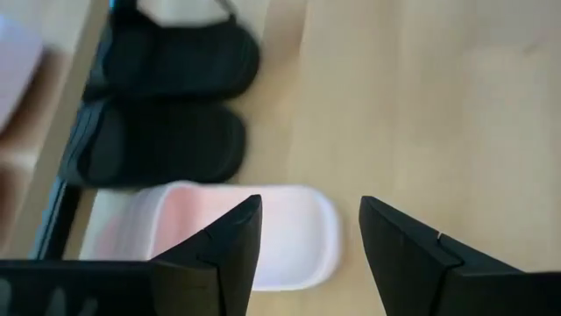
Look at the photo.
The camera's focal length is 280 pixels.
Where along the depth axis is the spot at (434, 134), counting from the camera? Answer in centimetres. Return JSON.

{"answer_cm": 20.9}

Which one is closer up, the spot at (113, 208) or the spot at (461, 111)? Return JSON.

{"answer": "spot at (461, 111)"}

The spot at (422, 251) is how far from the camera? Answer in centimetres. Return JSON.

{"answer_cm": 6.4}

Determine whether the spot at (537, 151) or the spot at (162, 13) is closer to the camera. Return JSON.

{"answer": "spot at (537, 151)"}

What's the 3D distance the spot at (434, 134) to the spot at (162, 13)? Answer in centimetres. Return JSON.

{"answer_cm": 38.1}

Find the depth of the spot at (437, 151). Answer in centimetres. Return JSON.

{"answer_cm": 20.5}

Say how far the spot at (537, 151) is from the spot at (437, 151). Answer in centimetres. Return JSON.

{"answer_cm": 5.7}

